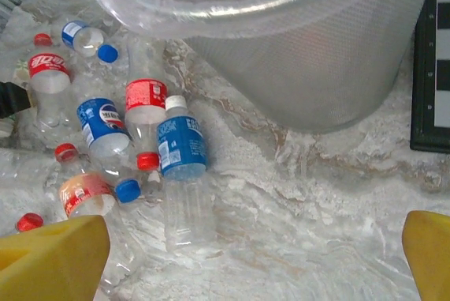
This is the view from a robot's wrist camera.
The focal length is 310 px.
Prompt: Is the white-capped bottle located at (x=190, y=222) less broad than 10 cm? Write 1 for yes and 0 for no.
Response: 1

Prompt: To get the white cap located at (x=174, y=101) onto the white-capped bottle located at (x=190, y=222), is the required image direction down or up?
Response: down

